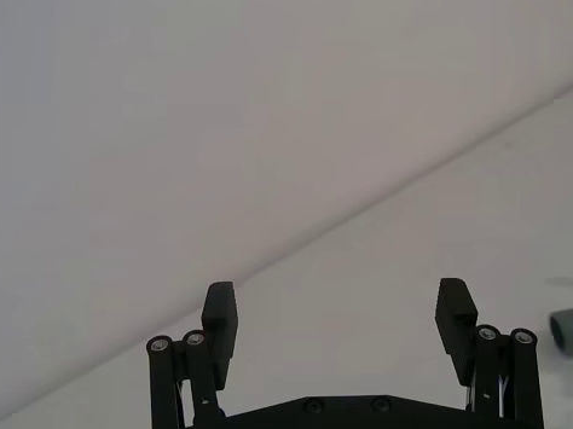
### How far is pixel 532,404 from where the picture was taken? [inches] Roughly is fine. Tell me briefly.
The distance from the camera to pixel 532,404 is 5 inches.

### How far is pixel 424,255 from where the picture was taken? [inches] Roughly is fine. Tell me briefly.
The distance from the camera to pixel 424,255 is 16 inches.

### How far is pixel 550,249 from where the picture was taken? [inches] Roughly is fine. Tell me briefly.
The distance from the camera to pixel 550,249 is 15 inches.

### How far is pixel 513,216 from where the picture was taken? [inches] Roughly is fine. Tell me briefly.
The distance from the camera to pixel 513,216 is 17 inches.

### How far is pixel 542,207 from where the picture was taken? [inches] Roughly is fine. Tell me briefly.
The distance from the camera to pixel 542,207 is 18 inches.

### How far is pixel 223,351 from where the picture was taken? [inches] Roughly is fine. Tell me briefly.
The distance from the camera to pixel 223,351 is 6 inches.

